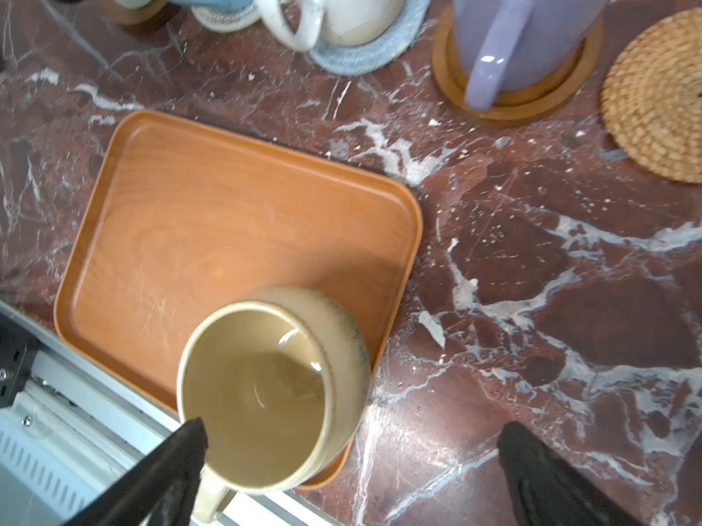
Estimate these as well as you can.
**Question:** Depth reading at the rough coiled rattan coaster at pixel <695, 95>?
**Answer:** 189 millimetres

**Question:** please estimate depth for the shiny glazed ceramic mug at pixel <344, 336>
**Answer:** 158 millimetres

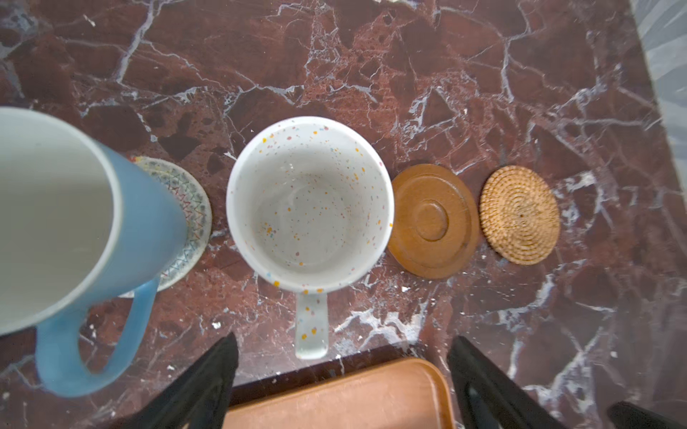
**Question:** Depth reading at the speckled mug at pixel <310, 204>?
**Answer:** 224 millimetres

**Question:** please estimate depth for pixel <576, 121>
**Answer:** 320 millimetres

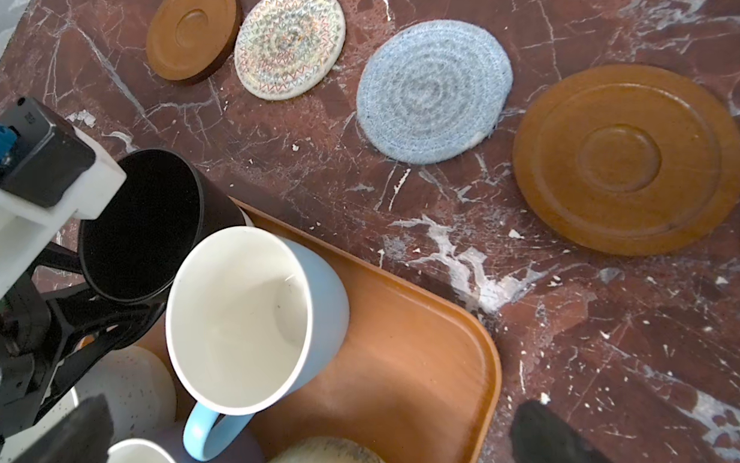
**Question:** Depth reading at pixel <62, 433>?
**Answer:** 75 millimetres

**Question:** please estimate depth for pixel <23, 253>
**Answer:** 153 millimetres

